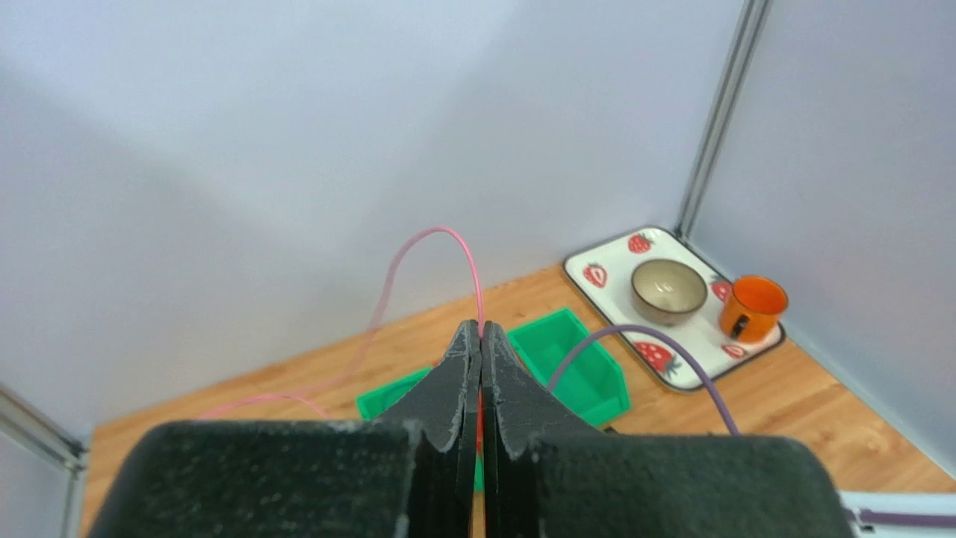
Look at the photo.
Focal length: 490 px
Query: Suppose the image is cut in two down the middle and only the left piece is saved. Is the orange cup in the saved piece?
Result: No.
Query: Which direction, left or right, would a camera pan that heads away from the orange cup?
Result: Left.
